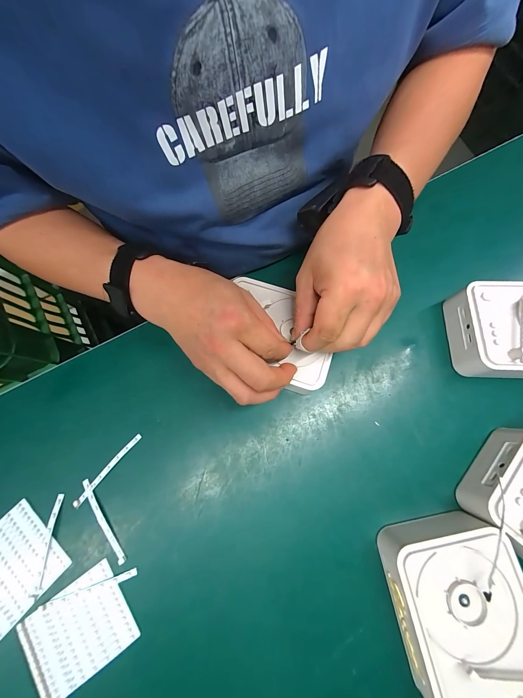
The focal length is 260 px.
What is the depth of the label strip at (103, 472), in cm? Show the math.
Edges: (140, 434), (73, 507)
Real size ≈ 10.4 cm
Apparent size = √((140 − 73)² + (507 − 434)²) = 99 px
Distance from the camera = focal length × real size ÷ apparent size = 260 × 10.4 ÷ 99 = 27.3 cm
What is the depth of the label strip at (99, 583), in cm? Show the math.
Edges: (48, 601), (137, 574)
Real size ≈ 8.7 cm
Apparent size = √((137 − 48)² + (601 − 574)²) = 93 px
Distance from the camera = focal length × real size ÷ apparent size = 260 × 8.7 ÷ 93 = 24.3 cm
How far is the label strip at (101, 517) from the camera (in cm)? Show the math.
Edges: (83, 480), (123, 563)
Real size ≈ 9.2 cm
Apparent size = √((123 − 83)² + (563 − 480)²) = 92 px
Distance from the camera = focal length × real size ÷ apparent size = 260 × 9.2 ÷ 92 = 26.0 cm
